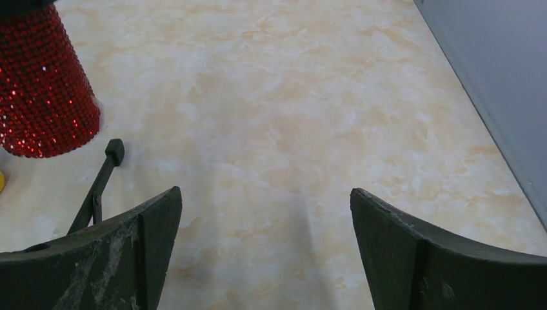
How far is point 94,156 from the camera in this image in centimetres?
21.9

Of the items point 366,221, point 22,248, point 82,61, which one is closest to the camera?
point 366,221

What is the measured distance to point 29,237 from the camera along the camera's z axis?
0.601ft

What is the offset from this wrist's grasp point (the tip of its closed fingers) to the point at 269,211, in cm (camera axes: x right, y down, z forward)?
(0.1, 2.1, 6.3)

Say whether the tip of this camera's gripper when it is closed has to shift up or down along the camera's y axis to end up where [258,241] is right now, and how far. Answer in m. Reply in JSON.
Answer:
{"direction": "down", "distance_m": 0.039}

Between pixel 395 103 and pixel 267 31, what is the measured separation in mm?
165

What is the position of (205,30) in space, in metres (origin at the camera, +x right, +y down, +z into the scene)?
(-0.077, -0.142, 0.313)

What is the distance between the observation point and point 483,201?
0.24m

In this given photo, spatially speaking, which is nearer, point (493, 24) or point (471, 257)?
point (471, 257)

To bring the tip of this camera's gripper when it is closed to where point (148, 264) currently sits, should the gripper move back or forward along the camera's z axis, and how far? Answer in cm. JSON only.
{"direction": "back", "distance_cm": 4.1}

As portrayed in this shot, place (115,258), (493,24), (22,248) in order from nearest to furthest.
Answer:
(115,258) < (22,248) < (493,24)

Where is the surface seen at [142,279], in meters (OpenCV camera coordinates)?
(-0.049, 0.045, 0.102)

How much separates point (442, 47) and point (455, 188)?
0.28m

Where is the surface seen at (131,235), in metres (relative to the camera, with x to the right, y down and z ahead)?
(-0.049, 0.027, 0.095)

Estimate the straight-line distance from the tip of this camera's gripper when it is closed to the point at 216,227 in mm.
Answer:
71

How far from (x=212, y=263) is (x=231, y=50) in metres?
0.22

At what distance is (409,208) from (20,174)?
0.30 meters

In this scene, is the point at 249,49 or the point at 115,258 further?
the point at 249,49

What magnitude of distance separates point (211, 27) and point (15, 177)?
232 mm

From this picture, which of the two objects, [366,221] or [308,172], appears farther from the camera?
[308,172]

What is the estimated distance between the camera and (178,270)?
0.18 meters

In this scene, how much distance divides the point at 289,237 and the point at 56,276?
0.16 metres

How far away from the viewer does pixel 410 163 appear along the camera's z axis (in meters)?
0.25

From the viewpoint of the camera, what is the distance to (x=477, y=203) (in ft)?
0.77

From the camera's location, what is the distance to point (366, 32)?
0.35m

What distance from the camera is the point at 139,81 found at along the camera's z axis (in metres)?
0.26

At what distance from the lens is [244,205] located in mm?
212
